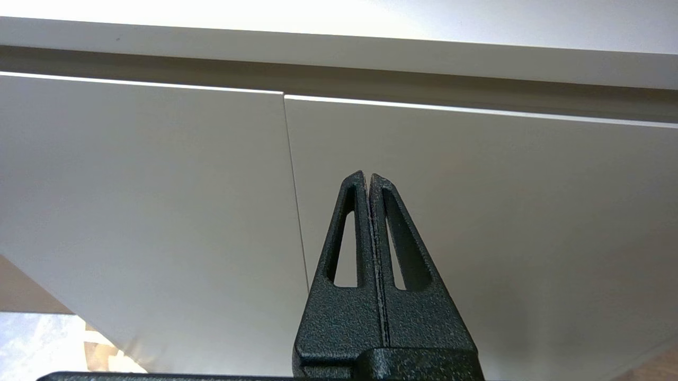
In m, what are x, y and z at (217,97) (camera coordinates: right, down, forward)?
(-0.102, -0.083, 0.287)

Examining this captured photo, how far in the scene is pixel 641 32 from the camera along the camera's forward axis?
0.235 meters

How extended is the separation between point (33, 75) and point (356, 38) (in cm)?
28.5

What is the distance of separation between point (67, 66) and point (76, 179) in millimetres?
149

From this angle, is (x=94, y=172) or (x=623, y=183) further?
(x=94, y=172)

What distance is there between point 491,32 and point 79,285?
2.342 feet

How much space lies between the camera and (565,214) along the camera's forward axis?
323mm

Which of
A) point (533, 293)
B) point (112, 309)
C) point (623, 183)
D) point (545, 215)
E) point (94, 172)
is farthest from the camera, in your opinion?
point (112, 309)

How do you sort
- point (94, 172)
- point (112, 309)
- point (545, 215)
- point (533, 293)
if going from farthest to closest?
point (112, 309) → point (533, 293) → point (94, 172) → point (545, 215)

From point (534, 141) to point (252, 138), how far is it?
23.8 centimetres

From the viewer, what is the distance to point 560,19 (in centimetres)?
24.8

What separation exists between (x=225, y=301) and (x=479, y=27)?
1.693ft

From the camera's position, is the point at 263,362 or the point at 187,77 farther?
the point at 263,362

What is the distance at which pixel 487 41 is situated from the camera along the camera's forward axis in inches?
9.12

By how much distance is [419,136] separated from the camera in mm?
286

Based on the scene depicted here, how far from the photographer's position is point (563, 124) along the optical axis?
262mm

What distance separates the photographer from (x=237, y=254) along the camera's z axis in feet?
1.485

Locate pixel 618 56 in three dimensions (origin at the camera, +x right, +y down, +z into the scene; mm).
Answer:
(183, -92, 225)

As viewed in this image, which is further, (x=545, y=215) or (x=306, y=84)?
(x=545, y=215)

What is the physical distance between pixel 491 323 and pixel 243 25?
1.581 ft

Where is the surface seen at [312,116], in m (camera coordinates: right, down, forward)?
(-0.023, -0.066, 0.287)

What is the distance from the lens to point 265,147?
318 mm

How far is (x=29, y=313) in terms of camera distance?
1.124m
